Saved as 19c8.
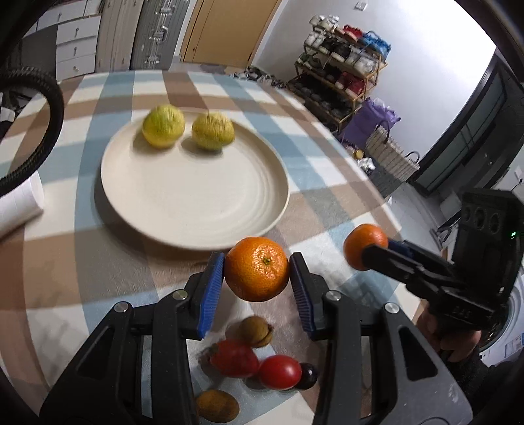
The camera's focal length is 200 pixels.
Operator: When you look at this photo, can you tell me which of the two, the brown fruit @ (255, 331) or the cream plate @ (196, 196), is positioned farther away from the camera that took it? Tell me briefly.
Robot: Probably the cream plate.
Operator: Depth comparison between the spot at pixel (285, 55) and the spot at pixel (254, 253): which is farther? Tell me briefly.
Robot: Looks like the spot at pixel (285, 55).
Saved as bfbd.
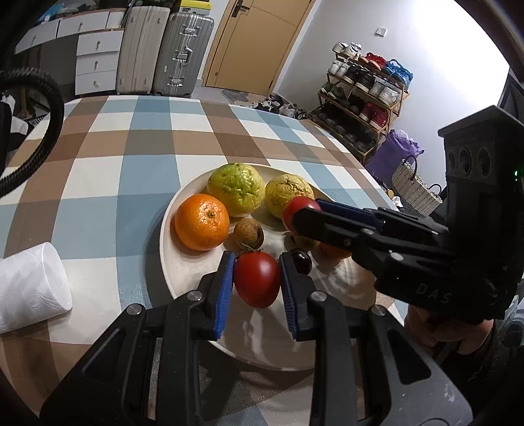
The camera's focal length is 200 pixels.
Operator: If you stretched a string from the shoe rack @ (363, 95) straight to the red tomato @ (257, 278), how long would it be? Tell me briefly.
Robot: approx 76.0 inches
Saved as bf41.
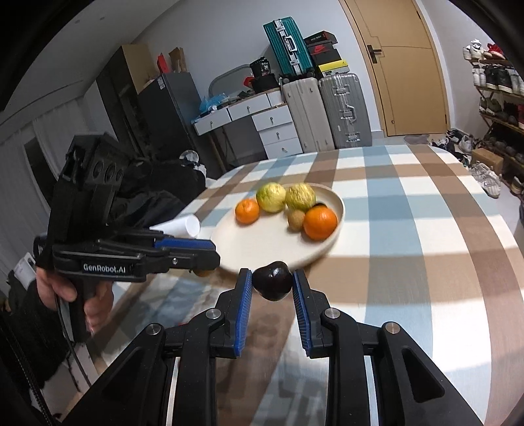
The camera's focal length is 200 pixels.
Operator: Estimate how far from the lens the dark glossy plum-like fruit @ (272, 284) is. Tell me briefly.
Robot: 4.5 inches or so.
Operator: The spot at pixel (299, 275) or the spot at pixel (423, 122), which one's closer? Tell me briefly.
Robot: The spot at pixel (299, 275) is closer to the camera.
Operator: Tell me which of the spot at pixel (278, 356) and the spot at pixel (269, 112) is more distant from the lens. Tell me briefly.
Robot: Probably the spot at pixel (269, 112).
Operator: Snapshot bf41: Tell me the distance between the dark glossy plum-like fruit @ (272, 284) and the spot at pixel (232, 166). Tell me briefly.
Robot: Estimated: 106.8 inches.
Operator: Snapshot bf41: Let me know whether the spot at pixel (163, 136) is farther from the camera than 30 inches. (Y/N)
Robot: Y
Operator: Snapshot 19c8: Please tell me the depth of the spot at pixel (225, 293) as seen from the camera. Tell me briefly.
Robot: The spot at pixel (225, 293) sits about 6.0 inches away.
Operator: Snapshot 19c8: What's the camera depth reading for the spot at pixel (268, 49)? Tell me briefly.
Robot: Roughly 87.6 inches.
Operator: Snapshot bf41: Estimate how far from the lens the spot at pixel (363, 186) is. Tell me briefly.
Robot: Close to 13.2 inches.
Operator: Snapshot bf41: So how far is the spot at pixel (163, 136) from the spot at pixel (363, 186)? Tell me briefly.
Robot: Straight line: 99.4 inches.
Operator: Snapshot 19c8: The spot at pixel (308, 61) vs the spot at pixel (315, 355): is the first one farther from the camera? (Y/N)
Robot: Y
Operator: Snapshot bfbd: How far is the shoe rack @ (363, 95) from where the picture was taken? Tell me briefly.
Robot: Estimated at 56.1 inches.
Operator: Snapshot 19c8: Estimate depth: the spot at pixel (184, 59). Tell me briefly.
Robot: The camera is 74.7 inches from the spot at pixel (184, 59).
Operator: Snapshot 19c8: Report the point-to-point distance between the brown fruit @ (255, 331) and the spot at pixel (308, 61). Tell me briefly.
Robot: Straight line: 82.8 inches.
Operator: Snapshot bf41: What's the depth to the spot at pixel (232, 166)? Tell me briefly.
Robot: Depth: 103.6 inches.
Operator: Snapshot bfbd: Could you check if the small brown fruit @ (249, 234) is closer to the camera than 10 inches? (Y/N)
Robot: Y
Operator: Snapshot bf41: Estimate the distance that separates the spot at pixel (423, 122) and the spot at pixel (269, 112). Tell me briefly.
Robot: I get 79.1 inches.
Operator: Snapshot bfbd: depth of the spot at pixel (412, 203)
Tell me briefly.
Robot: I'd estimate 35.7 inches.
